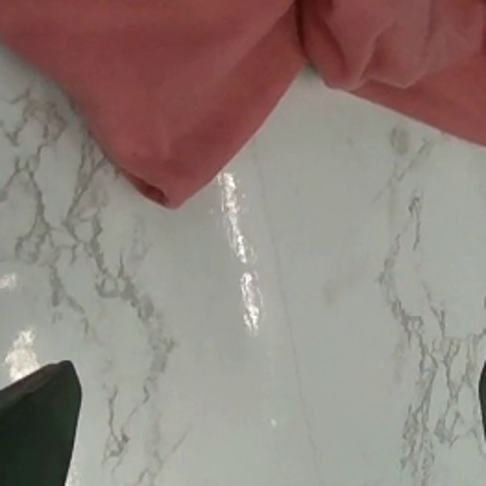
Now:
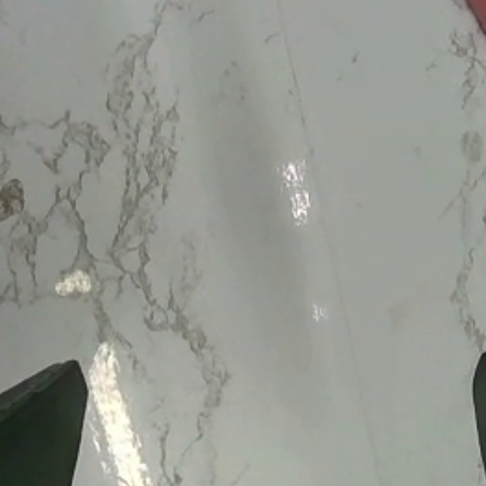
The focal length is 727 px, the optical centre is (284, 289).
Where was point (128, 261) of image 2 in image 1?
[82, 231]
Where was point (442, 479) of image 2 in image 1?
[369, 448]
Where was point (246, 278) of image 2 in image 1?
[191, 252]
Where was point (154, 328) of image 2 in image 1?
[105, 294]
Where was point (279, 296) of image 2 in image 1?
[222, 270]
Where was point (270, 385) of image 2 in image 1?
[212, 353]
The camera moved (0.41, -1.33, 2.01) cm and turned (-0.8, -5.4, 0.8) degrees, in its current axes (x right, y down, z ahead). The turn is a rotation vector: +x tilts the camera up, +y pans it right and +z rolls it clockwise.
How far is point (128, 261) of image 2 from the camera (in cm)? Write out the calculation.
Match in image 1: (82, 231)
Lens distortion: small
With the camera's turn undone = (82, 231) rotated by (0.8, 5.4, -0.8) degrees = (153, 224)
Parallax in y = 224 - 261 = -37 px
Pixels from centre = 224 - 289 = -65 px
Depth = (focal length * move down - pixels from centre * move ahead) / parallax = (727 * (-1.33) - (-65) * 2.01) / (-37) = (-966.91 - (-130.65)) / (-37) = -836.26 / (-37) = 22.6 cm
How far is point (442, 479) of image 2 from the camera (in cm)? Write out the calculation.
Match in image 1: (369, 448)
Lens distortion: small
With the camera's turn undone = (369, 448) rotated by (0.8, 5.4, -0.8) degrees = (441, 438)
Parallax in y = 438 - 479 = -41 px
Pixels from centre = 438 - 289 = 149 px
Depth = (focal length * move down - pixels from centre * move ahead) / parallax = (727 * (-1.33) - 149 * 2.01) / (-41) = (-966.91 - 299.49) / (-41) = -1266.4 / (-41) = 30.9 cm
